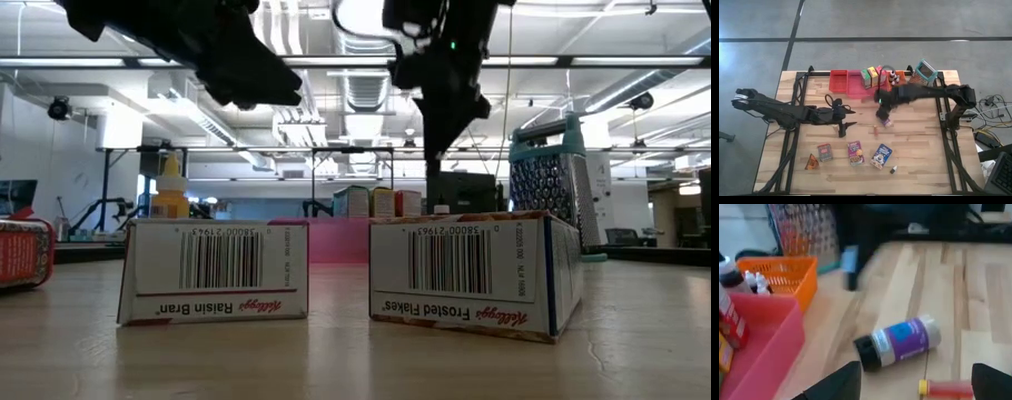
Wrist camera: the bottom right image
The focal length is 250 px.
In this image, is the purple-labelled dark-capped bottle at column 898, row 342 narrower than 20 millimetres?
no
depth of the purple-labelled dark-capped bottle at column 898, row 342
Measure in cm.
31.3 centimetres
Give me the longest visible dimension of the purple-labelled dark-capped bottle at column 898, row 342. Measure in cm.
10.6 centimetres
